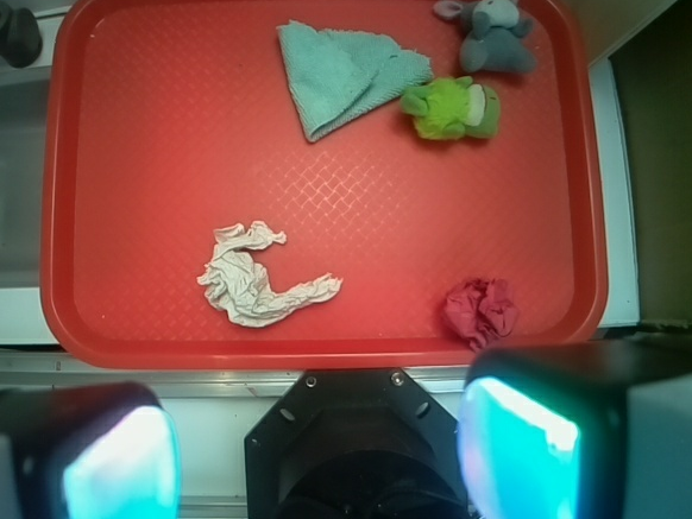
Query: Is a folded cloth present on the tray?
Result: Yes, a folded cloth is present on the tray.
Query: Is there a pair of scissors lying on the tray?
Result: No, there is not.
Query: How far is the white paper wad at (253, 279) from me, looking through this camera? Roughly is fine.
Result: About 11 inches.
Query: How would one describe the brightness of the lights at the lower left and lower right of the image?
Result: Very bright and overexposed.
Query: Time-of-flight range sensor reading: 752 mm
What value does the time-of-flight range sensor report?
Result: The time-of-flight range sensor reports 752 mm.
